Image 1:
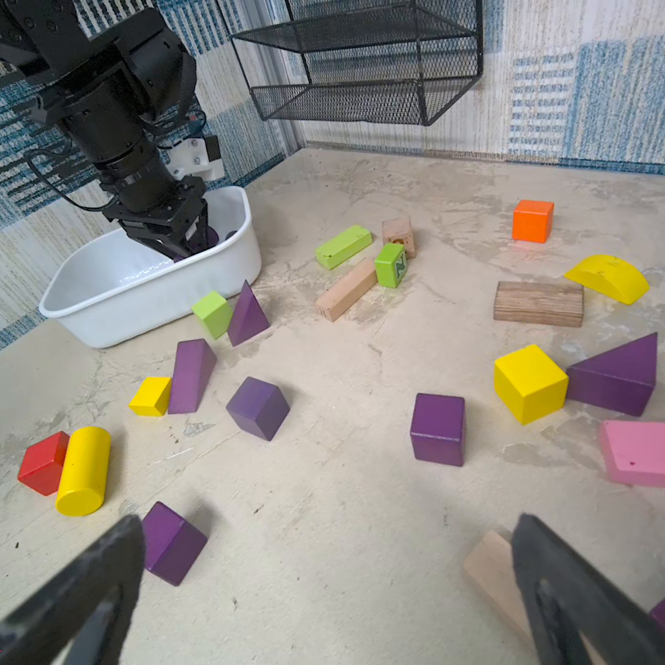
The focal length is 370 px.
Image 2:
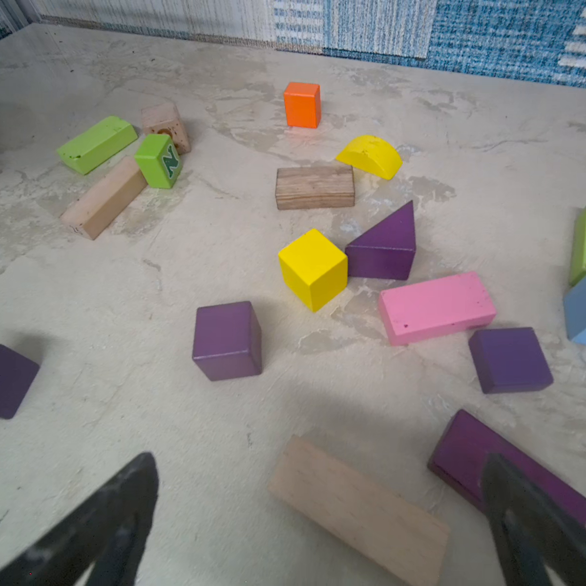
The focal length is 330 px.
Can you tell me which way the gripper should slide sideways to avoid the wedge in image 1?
right
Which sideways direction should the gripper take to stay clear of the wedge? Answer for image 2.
left
